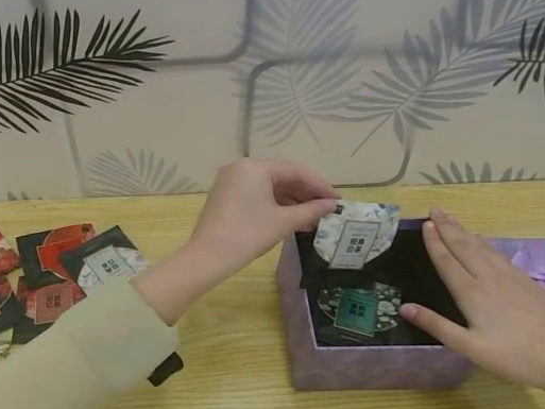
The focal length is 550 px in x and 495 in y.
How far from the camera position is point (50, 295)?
1.770ft

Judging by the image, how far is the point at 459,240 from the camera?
0.523m

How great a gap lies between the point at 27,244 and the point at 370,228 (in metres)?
0.369

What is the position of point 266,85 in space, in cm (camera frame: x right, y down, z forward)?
(-0.7, -13.7, 57.7)

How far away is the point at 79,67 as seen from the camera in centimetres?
52.1

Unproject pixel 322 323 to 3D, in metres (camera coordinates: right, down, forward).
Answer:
(0.047, 0.130, 0.563)

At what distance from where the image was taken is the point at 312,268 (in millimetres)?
479

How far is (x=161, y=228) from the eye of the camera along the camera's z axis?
0.616 meters

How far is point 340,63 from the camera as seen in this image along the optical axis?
57.0cm

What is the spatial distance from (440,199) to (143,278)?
1.491 feet

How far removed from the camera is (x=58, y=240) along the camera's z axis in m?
0.587

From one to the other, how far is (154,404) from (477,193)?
469mm

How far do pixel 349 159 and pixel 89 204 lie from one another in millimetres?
316

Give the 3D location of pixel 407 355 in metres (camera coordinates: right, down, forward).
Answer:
(0.104, 0.132, 0.461)

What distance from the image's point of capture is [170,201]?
0.661m

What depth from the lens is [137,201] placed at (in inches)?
25.73

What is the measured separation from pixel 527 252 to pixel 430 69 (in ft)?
0.746
